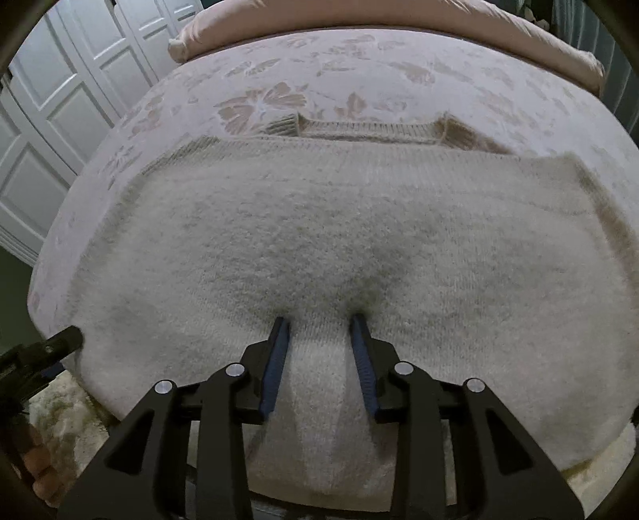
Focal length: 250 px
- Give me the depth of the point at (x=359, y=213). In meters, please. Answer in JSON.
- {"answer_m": 0.131}
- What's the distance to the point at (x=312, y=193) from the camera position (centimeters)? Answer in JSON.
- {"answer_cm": 14.0}
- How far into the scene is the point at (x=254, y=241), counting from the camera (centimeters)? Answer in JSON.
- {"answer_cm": 13.1}
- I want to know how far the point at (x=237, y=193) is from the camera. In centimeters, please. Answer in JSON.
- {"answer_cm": 14.9}
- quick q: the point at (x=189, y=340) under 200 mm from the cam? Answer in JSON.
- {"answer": true}
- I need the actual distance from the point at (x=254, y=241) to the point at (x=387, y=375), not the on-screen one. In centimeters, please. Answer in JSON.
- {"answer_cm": 9.4}
